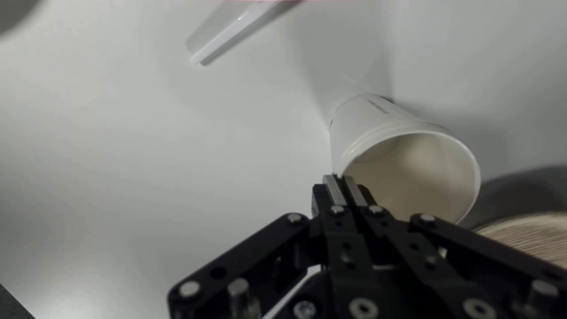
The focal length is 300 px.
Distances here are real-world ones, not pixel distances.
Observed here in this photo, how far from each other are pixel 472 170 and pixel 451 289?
4.69 inches

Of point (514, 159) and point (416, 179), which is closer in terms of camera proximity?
point (416, 179)

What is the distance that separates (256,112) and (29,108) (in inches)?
7.19

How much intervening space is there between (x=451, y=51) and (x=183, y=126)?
0.213m

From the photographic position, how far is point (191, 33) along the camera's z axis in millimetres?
216

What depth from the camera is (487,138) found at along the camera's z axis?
10.05 inches

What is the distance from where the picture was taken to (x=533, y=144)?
0.845 ft

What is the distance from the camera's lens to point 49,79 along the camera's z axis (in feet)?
0.766

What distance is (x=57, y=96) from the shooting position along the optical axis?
24.0cm

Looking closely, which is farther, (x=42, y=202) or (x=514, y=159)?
(x=42, y=202)

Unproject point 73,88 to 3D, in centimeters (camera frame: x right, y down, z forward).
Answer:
(-16.0, -5.5, 23.7)

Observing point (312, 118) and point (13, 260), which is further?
point (13, 260)

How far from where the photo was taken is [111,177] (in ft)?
0.903

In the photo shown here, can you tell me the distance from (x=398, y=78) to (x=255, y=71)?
0.109m

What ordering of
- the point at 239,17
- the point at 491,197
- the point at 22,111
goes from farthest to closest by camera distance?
the point at 491,197
the point at 22,111
the point at 239,17

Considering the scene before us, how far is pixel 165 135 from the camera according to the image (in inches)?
10.04

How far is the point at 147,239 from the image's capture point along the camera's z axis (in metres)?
0.311

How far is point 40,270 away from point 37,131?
0.177 meters

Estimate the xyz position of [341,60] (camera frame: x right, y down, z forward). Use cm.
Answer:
(4.6, -7.3, 22.5)

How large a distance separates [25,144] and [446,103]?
0.352 metres

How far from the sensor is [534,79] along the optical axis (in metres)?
0.231

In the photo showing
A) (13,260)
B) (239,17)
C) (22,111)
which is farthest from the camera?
(13,260)

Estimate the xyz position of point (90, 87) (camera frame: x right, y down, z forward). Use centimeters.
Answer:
(-14.7, -5.6, 23.6)
